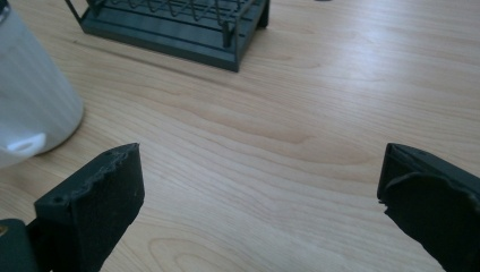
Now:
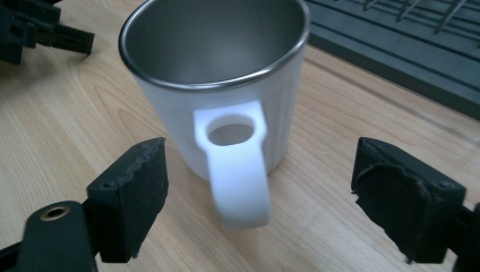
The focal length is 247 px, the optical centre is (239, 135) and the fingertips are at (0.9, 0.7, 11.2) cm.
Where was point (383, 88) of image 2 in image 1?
[167, 62]
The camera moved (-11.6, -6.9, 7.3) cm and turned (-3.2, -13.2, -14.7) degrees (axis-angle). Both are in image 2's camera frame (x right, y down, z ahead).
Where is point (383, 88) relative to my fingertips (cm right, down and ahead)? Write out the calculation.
Match in image 1: (167, 62)
Lens distortion: small
Without the rotation = (167, 62) rotated by (3.2, 13.2, 14.7) degrees = (247, 41)
Shift in x = 247 - 383 = -136 px
Pixels from centre = 247 - 239 = 8 px
Depth = (focal length * move right - pixels from centre * move ahead) / shift = (247 * (-11.6) - 8 * 7.3) / (-136) = (-2865.2 - 58.4) / (-136) = -2923.6 / (-136) = 21.5 cm
Right of the camera = (x - centre x) * depth / focal length = (383 - 239) * 21.5 / 247 = 12.5 cm
Down from the camera = (y - centre y) * depth / focal length = (88 - 135) * 21.5 / 247 = -4.1 cm
From the fingertips = (right, down, depth) - fingertips = (12.5, -4.1, 21.5) - (0.9, 0.7, 11.2) = (11.6, -4.8, 10.3) cm
If I closed now, would that point be between the fingertips? no
